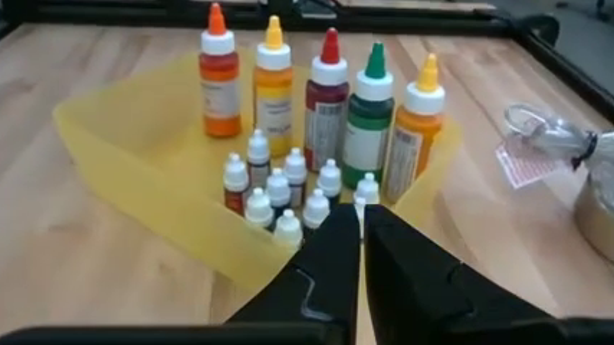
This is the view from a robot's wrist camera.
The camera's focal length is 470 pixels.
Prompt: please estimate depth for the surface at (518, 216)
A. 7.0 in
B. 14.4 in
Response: B

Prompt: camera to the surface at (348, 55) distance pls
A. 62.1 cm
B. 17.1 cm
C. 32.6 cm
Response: A

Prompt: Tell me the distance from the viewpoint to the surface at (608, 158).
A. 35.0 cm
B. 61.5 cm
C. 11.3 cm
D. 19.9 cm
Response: A

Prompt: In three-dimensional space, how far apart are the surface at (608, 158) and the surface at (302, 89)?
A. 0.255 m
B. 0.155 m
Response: A

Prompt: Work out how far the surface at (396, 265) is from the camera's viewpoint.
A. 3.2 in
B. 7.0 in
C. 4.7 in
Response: A

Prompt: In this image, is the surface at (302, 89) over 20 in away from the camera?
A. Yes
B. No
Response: B

